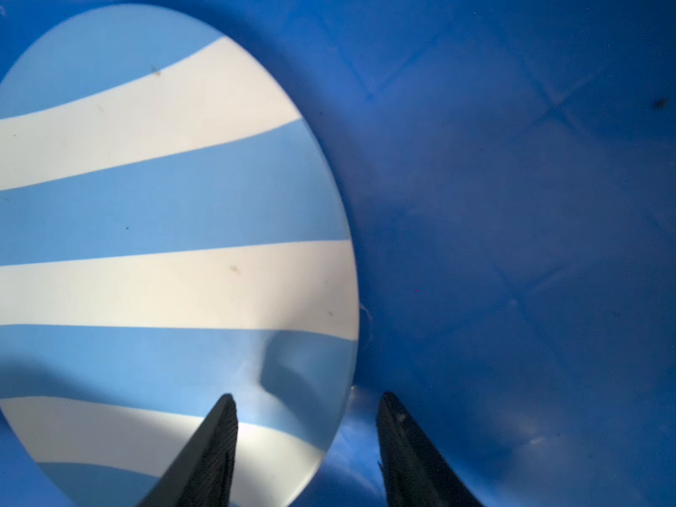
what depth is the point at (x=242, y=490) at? 10.3 centimeters
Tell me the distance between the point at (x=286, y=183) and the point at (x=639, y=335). 10.4 centimeters
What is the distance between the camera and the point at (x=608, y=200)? 8.2 centimeters
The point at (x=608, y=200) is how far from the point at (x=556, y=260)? 1.8 centimeters
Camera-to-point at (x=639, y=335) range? 8.4 centimeters
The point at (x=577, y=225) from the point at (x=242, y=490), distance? 13.5 centimeters
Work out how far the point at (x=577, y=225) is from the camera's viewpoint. 8.4 centimeters
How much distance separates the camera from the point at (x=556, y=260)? 8.5 centimeters
